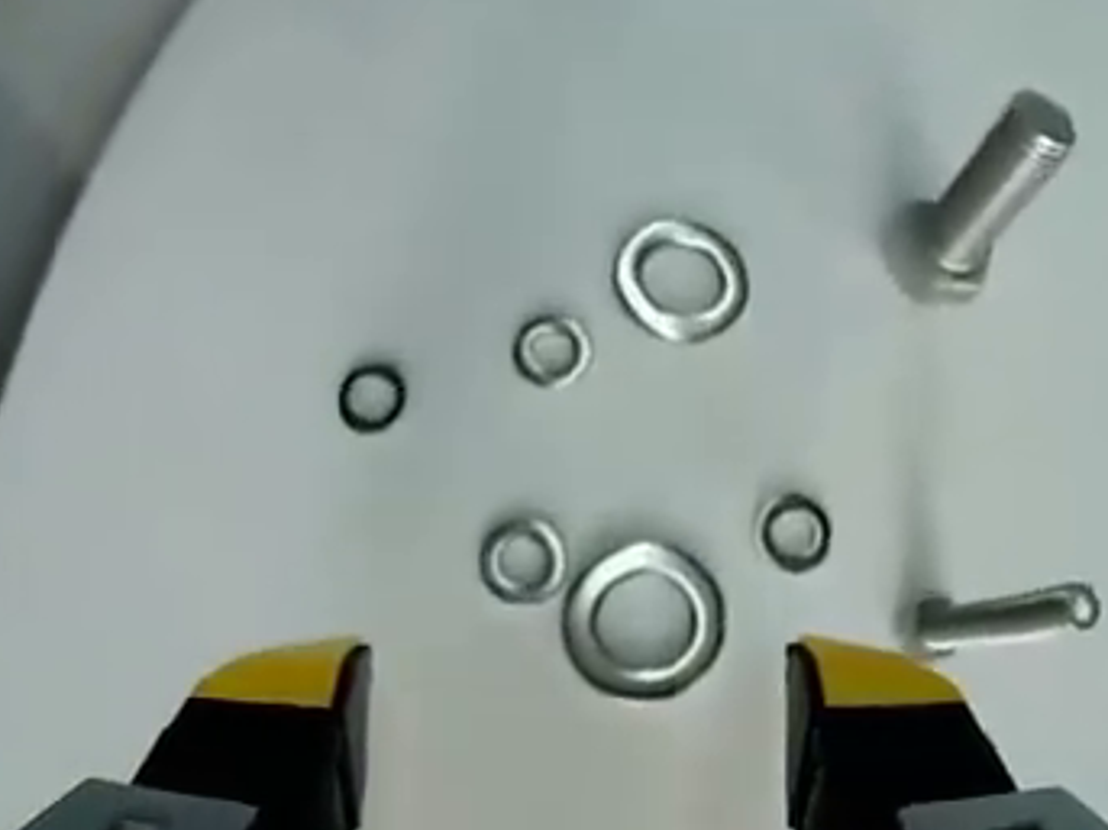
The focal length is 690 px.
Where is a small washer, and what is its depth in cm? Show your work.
Position in the image: (660, 237)
Edge pixels: (615, 280), (744, 280)
Size in pixels = 744 - 615 = 129 px
True size: about 3.5 cm
Distance from the camera = focal length * true size / size in pixels = 690 * 3.5 / 129 = 18.7 cm
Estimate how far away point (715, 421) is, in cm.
16.0
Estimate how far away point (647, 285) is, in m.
0.175
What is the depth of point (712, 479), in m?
0.154
